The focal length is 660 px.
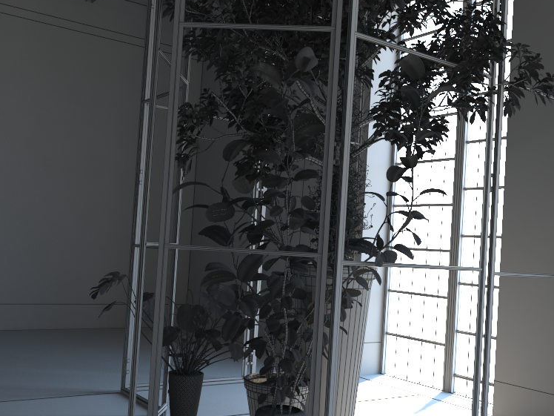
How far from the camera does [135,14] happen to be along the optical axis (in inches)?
347

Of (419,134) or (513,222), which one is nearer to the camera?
(419,134)

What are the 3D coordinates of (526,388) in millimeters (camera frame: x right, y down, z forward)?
(1749, 1263, 4592)

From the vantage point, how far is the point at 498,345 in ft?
15.8

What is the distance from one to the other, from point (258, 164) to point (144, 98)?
1.67 meters

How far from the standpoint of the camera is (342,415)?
4165mm

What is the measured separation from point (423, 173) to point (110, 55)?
4565 millimetres

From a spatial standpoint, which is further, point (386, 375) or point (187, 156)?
point (386, 375)

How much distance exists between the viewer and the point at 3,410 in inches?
169

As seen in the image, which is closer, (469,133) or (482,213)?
(482,213)

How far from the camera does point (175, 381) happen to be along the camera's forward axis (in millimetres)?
3961

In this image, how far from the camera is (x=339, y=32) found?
319 cm

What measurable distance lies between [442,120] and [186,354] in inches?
91.9

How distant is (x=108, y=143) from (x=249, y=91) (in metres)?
5.19

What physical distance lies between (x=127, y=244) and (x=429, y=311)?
4321mm

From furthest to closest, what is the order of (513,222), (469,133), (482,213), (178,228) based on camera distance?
(469,133) > (513,222) > (178,228) > (482,213)

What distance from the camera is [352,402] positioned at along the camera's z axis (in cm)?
422

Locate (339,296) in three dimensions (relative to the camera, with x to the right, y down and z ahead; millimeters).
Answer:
(302, 429, 3160)

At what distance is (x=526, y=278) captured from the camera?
4673mm

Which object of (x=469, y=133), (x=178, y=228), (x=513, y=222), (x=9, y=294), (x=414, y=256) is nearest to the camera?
(x=178, y=228)

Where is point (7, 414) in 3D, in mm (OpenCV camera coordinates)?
(-1742, 1337, 4199)

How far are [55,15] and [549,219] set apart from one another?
252 inches

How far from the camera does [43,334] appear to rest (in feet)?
25.2
